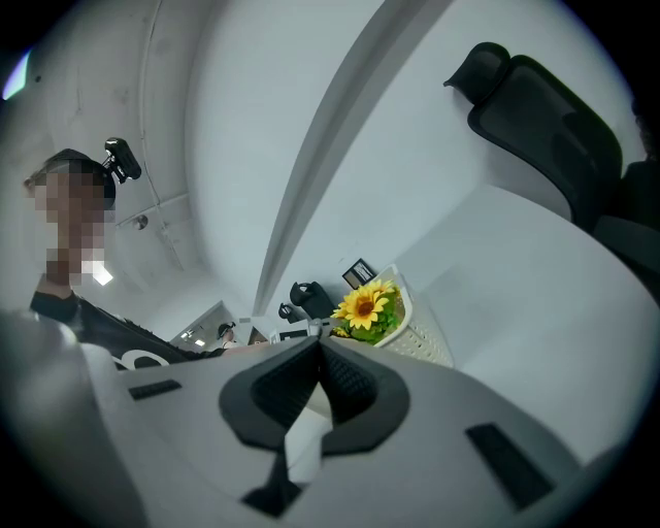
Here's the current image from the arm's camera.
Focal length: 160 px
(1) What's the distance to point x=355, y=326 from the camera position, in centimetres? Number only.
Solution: 28.2
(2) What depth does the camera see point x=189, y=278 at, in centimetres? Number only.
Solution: 229.2
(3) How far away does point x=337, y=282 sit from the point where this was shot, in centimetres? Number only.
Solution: 116.5
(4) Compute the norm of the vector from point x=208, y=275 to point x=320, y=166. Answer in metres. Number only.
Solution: 2.884
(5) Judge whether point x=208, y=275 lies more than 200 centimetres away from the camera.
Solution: Yes.
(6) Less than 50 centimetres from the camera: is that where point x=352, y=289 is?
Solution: No.
